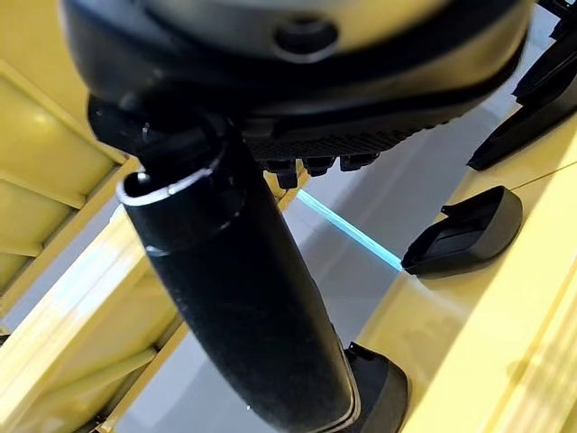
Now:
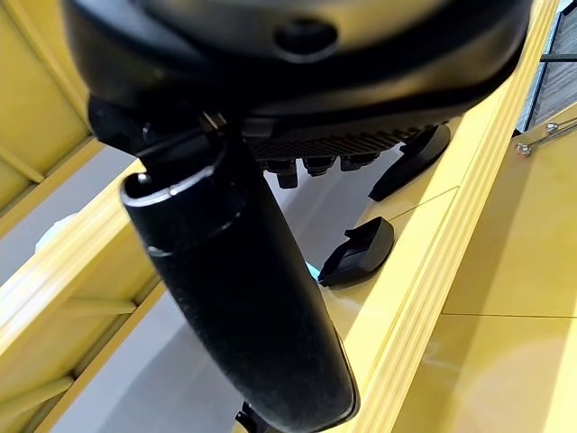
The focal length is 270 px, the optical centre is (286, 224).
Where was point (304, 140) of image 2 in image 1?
on the gripper
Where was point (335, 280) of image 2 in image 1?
[429, 268]
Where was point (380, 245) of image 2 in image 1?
[505, 223]
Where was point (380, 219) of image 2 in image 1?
[501, 189]
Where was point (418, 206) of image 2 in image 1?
[558, 170]
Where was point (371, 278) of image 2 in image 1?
[489, 266]
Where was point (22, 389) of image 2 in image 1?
[109, 361]
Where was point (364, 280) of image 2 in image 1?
[477, 269]
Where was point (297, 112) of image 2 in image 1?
on the gripper
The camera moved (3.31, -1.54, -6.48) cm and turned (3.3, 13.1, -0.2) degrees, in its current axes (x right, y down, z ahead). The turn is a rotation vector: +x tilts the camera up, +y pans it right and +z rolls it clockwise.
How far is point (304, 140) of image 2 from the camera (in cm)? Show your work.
Match in image 1: it moves with the camera, so can't triangulate
Depth by eye ~ 6.3 cm
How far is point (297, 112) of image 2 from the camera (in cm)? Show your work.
Match in image 1: it moves with the camera, so can't triangulate
Depth by eye ~ 5.3 cm
